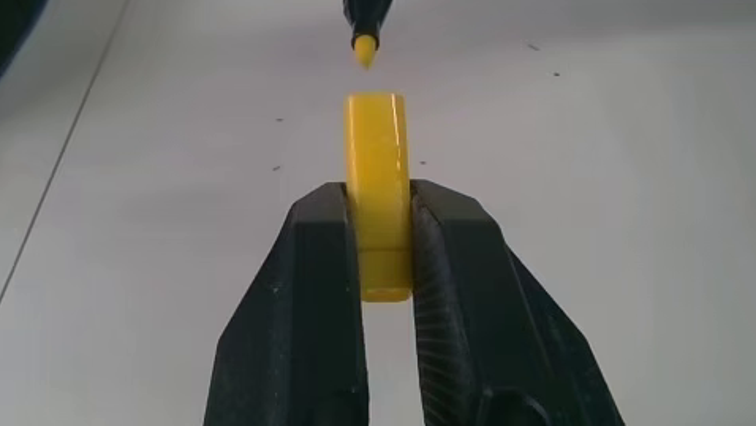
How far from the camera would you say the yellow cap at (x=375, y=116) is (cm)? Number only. 9.9
